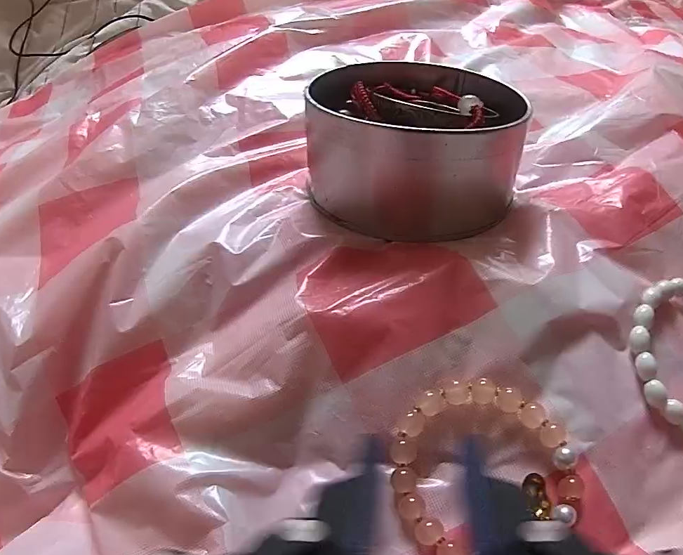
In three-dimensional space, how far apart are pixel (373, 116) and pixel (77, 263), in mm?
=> About 140 millimetres apart.
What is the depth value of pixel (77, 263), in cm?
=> Pixel (77, 263) sits about 15.8 centimetres away.
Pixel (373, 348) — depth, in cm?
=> 13.1 centimetres.
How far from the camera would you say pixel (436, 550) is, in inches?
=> 3.9 inches.
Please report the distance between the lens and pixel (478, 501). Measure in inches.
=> 3.3 inches or so.
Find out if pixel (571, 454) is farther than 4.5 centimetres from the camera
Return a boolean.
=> true
